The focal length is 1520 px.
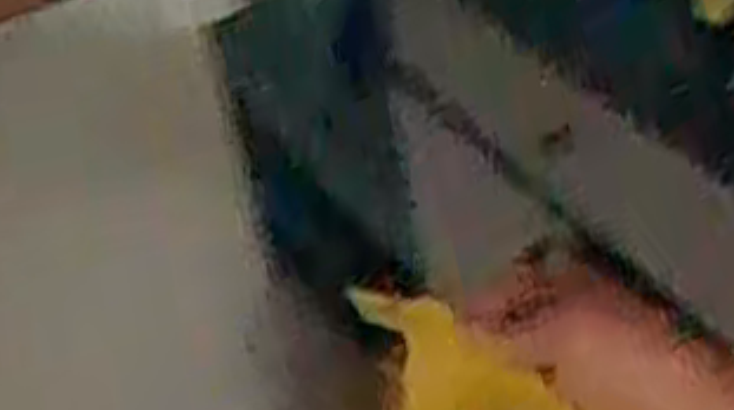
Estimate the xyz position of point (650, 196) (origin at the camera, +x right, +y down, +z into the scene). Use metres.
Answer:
(0.232, -0.007, 1.235)

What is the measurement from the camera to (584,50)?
1196 millimetres

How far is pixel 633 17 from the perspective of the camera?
1.209m

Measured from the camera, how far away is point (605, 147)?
3.986 ft

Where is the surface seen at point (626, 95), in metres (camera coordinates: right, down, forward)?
(0.208, -0.088, 1.211)

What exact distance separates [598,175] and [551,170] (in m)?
0.039

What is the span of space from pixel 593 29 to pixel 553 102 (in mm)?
69

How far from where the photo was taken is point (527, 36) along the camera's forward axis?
1.184 metres

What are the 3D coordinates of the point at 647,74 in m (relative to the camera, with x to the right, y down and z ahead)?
(0.227, -0.106, 1.218)

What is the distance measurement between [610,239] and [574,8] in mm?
188

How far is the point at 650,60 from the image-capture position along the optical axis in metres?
1.217

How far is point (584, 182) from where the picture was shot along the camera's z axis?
1213 mm

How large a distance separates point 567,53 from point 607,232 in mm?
149

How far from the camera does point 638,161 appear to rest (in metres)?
1.221

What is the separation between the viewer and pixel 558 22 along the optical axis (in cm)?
118.6

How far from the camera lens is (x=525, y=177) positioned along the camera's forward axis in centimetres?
121.2

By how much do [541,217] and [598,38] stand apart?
0.491 feet
